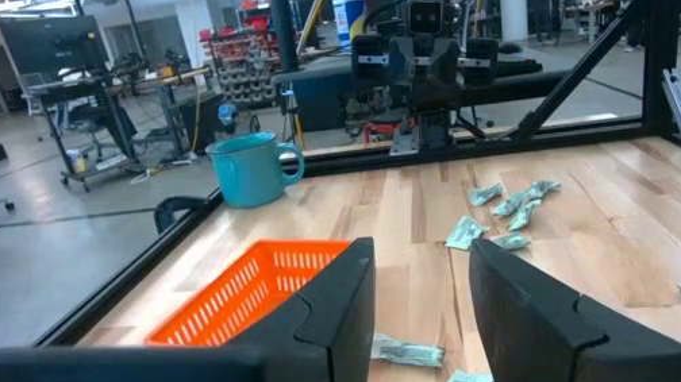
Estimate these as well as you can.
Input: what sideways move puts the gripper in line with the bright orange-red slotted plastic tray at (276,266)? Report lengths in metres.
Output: Left by 0.100m
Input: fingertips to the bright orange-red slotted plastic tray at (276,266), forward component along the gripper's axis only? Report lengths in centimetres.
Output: 22.0cm
